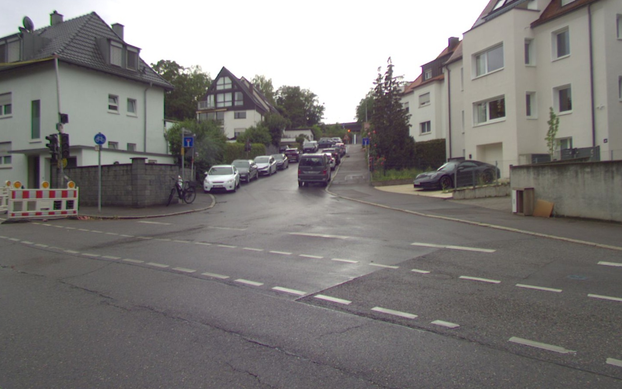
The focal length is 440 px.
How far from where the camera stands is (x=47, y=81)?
23.7 metres

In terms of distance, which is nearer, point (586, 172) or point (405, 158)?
point (586, 172)

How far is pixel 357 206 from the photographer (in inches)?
675

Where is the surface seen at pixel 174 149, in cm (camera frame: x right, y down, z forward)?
(-831, -268, 2633)

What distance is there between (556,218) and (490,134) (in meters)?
15.7

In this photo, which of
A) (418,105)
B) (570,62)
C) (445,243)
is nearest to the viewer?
(445,243)

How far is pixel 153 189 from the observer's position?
17.6 metres

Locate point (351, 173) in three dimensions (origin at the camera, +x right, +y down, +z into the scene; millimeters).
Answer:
(3308, -1695, 36592)

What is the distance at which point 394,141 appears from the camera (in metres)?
31.5

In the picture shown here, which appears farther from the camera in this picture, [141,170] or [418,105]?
[418,105]

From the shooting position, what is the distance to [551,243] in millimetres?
8467

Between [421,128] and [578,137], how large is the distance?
2371 centimetres

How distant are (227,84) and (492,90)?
49.1m

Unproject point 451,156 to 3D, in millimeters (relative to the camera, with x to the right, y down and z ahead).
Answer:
(10418, -2811, 33223)

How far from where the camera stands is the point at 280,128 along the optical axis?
5373 centimetres

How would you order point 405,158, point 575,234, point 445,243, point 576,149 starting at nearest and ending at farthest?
point 445,243, point 575,234, point 576,149, point 405,158

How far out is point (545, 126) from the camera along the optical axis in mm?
25290

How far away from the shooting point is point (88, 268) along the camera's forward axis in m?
25.2

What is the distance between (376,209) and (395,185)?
36.9ft

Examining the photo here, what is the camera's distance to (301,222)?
12.9 metres

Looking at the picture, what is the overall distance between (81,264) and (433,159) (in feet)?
83.8

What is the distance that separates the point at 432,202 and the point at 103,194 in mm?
13565
